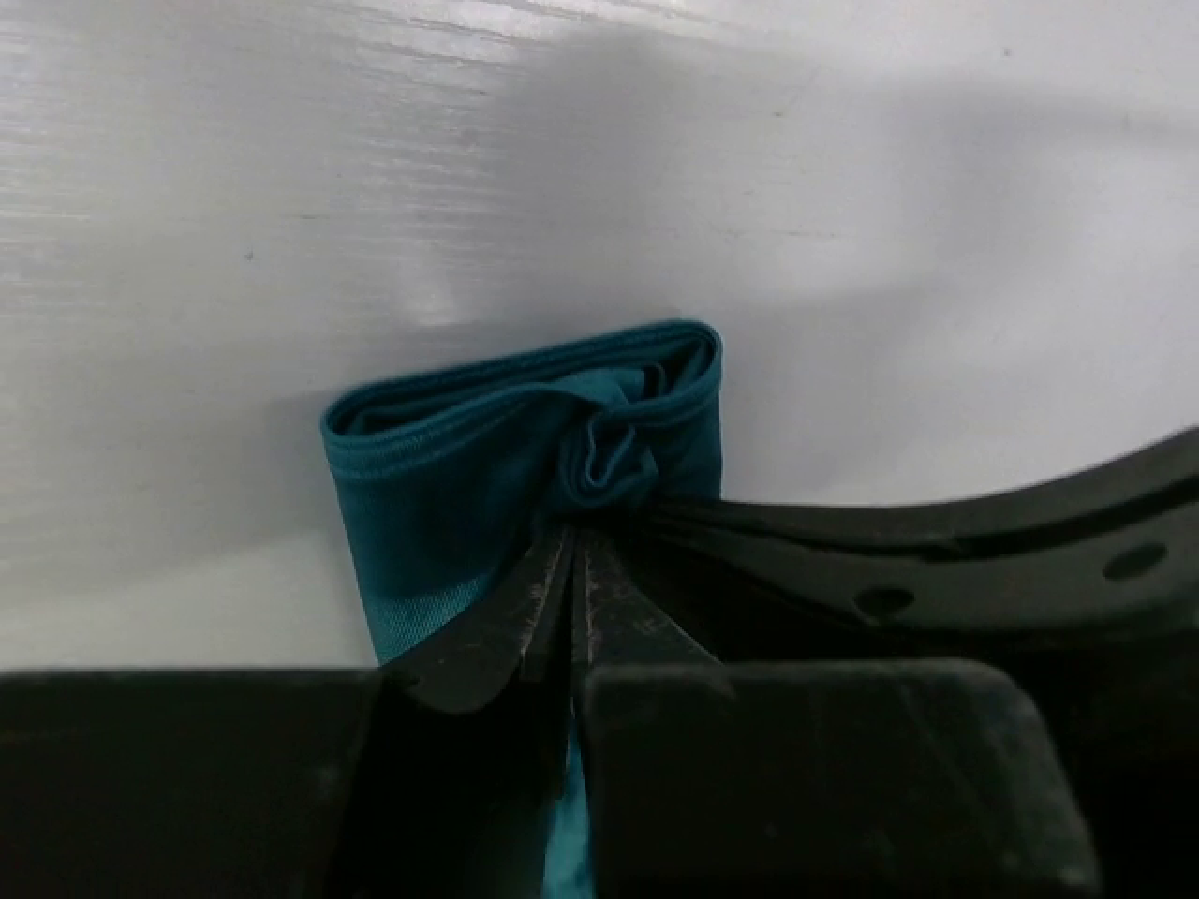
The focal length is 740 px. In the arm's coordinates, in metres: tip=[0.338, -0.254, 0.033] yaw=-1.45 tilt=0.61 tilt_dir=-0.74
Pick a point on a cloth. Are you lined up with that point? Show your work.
Cloth: pixel (459, 459)
Where the gripper would land, going straight down: (559, 520)
Gap right in the image ~ -0.019 m
Gap up in the image ~ 0.018 m
Image right, in the arm's axes = (cos(yaw), sin(yaw)) = (cos(-1.45), sin(-1.45)) = (0.121, -0.993)
Image up, in the arm's axes = (-sin(yaw), cos(yaw)) = (0.993, 0.121)
Move = gap right * image right + gap up * image up = -0.019 * (0.121, -0.993) + 0.018 * (0.993, 0.121) = (0.016, 0.021) m
New position = tip + move = (0.338, -0.254) + (0.016, 0.021) = (0.354, -0.233) m
Length of the move = sqrt(0.016**2 + 0.021**2) = 0.026 m
Lined up (within 0.02 m)? 0.026 >= 0.02, so no
